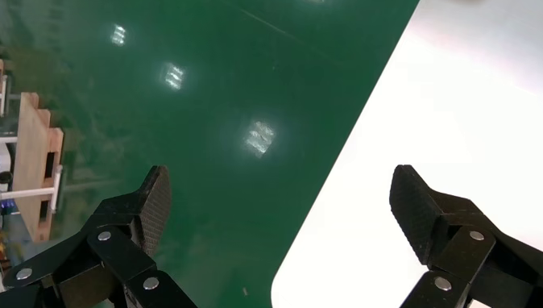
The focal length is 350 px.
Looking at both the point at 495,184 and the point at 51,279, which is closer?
the point at 51,279

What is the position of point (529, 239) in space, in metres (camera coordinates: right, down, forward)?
(0.199, 0.066, 0.275)

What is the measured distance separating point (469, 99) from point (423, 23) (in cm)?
7.9

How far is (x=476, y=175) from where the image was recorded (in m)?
0.29

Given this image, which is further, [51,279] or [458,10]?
[458,10]

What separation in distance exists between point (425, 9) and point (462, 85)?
7.5 centimetres

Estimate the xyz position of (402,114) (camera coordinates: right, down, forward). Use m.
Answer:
(0.121, -0.037, 0.329)

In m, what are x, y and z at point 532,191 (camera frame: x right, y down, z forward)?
(0.199, 0.029, 0.272)

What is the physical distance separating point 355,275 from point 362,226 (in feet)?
0.18

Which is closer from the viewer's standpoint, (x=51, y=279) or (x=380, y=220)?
(x=51, y=279)

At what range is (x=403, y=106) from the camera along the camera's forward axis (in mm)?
328

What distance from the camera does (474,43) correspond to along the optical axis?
0.29 metres

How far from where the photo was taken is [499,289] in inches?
4.01

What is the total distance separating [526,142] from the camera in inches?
10.74

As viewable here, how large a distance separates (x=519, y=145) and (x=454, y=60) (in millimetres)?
85

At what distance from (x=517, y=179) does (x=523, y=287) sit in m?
0.22

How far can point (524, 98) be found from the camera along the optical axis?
10.73 inches

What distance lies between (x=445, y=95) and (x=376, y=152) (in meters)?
0.08

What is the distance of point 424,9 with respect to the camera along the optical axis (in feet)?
1.03

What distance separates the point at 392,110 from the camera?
0.34 meters

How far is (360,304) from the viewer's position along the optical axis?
37.1cm
